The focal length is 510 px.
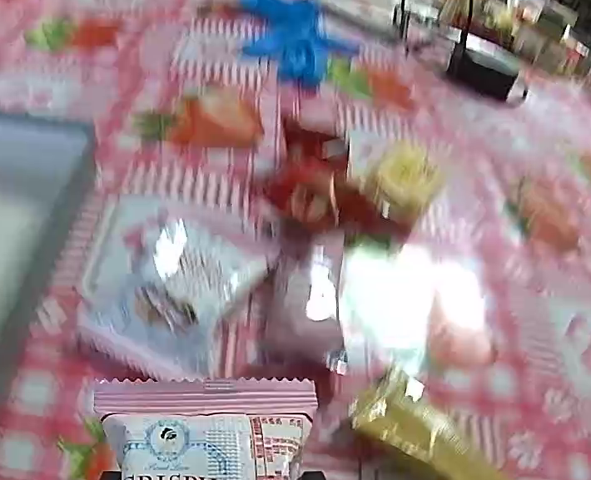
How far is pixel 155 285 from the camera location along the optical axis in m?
0.19

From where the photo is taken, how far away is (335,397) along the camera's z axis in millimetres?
202

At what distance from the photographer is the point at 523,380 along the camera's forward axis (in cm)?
23.9

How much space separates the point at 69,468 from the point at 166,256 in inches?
3.59

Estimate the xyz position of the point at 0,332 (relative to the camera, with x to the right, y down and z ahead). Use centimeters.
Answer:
(-9.6, 2.7, 14.6)

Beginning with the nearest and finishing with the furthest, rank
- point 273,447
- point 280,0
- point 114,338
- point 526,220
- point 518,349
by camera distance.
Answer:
point 273,447, point 114,338, point 518,349, point 526,220, point 280,0

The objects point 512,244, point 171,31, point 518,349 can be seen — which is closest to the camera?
point 518,349

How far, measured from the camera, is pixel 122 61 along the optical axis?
363 millimetres

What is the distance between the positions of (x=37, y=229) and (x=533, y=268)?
11.42 inches

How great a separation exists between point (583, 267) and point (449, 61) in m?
0.28

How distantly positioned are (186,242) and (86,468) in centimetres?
10.0

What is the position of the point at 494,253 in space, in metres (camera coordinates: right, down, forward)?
(0.125, 0.003, 0.307)

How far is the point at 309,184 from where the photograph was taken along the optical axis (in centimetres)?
23.9

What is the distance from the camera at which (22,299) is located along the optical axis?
0.16m

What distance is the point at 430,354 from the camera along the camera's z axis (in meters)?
0.23

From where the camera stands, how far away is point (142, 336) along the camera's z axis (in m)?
0.18

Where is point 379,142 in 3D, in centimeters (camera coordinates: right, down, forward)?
(6.1, -7.1, 35.9)

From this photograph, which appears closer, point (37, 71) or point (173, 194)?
point (173, 194)

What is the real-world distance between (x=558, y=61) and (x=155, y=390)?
4.517ft

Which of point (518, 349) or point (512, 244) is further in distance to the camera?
point (512, 244)

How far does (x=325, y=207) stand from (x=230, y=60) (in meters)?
0.22

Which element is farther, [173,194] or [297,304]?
[173,194]

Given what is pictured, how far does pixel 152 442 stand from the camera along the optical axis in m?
0.10
